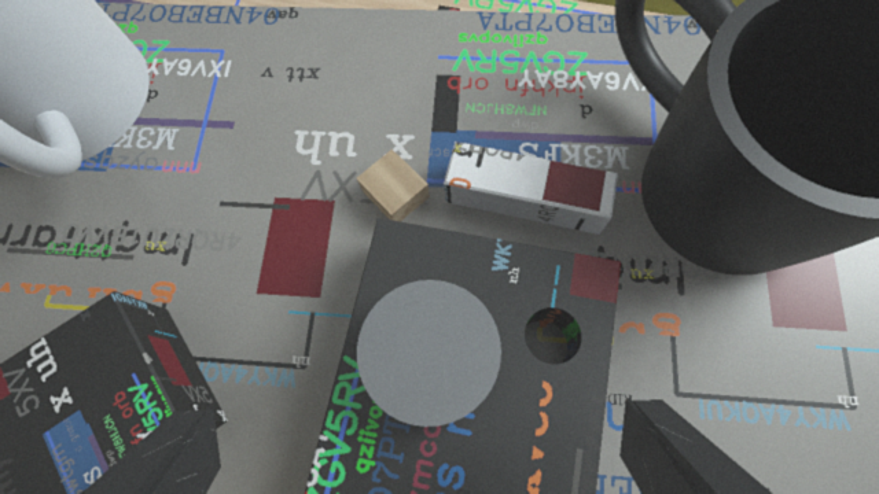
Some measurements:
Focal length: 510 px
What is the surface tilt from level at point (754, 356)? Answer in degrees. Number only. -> 0
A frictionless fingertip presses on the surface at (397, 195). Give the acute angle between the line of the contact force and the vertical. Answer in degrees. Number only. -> 0
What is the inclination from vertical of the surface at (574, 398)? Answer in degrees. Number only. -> 90
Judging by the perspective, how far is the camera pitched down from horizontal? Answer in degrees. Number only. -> 72
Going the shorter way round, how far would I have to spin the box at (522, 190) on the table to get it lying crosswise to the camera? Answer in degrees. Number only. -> 14
